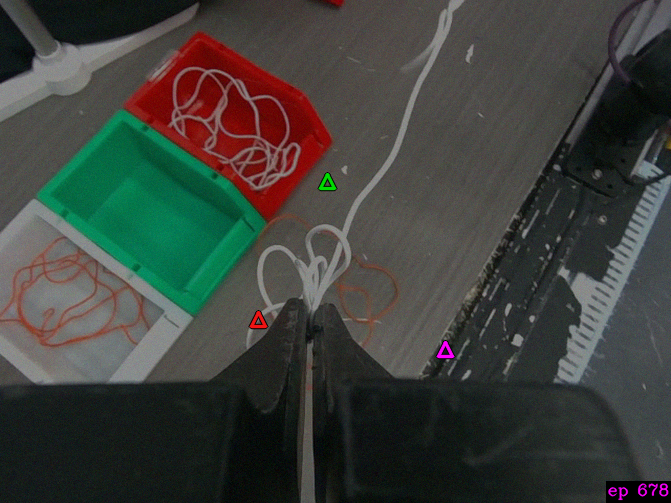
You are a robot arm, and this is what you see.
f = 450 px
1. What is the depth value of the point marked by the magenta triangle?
485 millimetres
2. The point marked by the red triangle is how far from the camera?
467 millimetres
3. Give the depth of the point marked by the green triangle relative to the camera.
522 millimetres
